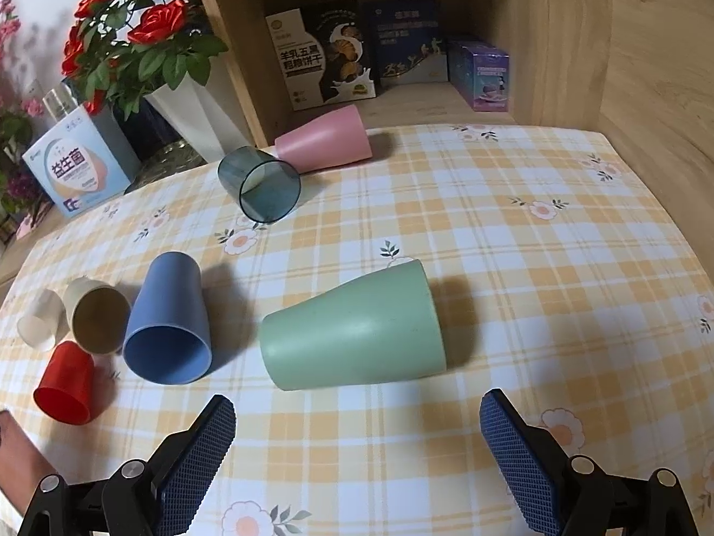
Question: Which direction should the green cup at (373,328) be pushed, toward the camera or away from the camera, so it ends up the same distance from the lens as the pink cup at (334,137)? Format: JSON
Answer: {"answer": "away from the camera"}

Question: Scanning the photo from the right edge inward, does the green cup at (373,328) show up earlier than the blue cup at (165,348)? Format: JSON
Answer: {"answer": "yes"}

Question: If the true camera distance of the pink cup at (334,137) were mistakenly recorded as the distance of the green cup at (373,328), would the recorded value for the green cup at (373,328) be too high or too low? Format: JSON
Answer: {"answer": "too high"}

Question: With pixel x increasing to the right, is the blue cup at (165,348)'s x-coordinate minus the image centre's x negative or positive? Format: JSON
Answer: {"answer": "negative"}

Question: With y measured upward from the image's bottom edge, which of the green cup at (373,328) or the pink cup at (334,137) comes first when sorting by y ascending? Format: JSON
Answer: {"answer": "the green cup"}

